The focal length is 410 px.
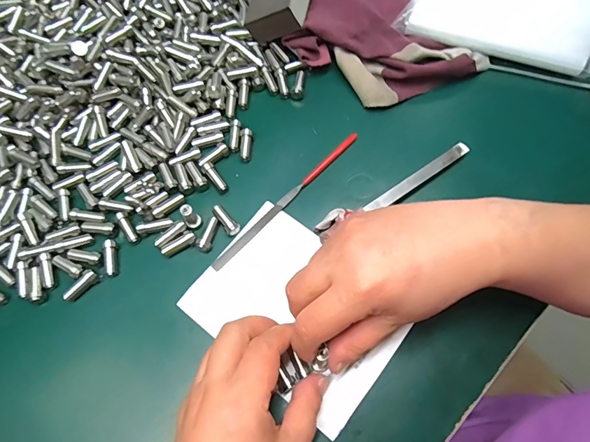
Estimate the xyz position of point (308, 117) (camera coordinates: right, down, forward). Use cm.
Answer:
(1.2, -9.0, 35.5)

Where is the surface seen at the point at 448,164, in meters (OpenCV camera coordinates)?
(0.120, -0.045, 0.321)

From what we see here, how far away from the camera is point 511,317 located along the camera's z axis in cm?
27.2

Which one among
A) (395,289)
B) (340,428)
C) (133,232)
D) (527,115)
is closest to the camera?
(395,289)

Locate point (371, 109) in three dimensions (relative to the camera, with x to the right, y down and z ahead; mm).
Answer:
(66, -96, 352)

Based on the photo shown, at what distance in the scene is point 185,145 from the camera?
0.336 meters

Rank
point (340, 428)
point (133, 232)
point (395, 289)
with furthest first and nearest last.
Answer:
point (133, 232) > point (340, 428) > point (395, 289)

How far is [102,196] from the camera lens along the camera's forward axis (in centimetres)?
31.9

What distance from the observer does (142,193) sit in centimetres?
31.6

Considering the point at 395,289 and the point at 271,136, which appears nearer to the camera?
the point at 395,289

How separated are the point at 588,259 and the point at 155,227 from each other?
28.1 cm

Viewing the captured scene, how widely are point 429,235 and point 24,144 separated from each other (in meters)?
0.334

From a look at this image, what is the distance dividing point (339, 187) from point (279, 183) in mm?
48

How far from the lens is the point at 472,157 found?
0.326 meters

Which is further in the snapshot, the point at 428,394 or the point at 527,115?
the point at 527,115

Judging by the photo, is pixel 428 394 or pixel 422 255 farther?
pixel 428 394

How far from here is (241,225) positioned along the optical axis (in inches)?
12.28

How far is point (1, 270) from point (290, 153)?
0.779ft

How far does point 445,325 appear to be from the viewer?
0.907ft

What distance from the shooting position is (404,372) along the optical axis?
0.879 ft

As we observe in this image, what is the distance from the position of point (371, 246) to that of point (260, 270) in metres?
0.111

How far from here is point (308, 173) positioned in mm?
329

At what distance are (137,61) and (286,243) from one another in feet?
0.688
